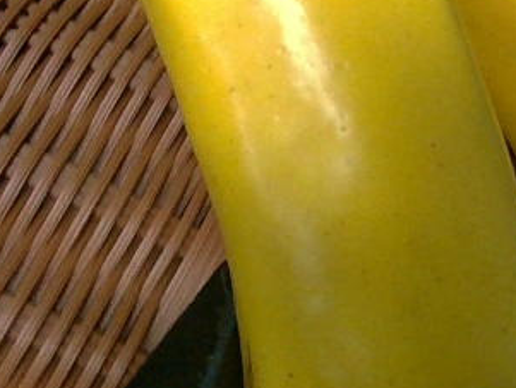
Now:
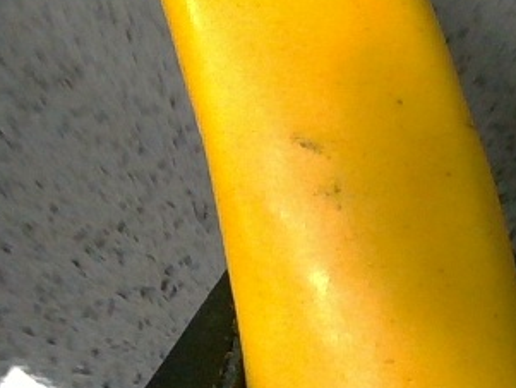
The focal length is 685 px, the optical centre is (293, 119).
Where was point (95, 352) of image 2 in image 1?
out of view
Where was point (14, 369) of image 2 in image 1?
out of view
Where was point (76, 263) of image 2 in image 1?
out of view
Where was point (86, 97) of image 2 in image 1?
out of view
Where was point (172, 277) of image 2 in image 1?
out of view
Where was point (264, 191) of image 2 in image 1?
moved
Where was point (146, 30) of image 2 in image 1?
out of view
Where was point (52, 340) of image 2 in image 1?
out of view
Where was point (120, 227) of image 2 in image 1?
out of view
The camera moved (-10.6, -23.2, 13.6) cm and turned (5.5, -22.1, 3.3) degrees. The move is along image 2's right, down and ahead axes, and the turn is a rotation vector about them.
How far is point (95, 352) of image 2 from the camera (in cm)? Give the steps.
In image 1: out of view, so can't triangulate
Depth ~ 14.9 cm
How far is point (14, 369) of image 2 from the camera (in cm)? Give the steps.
In image 1: out of view, so can't triangulate
Depth ~ 15.0 cm
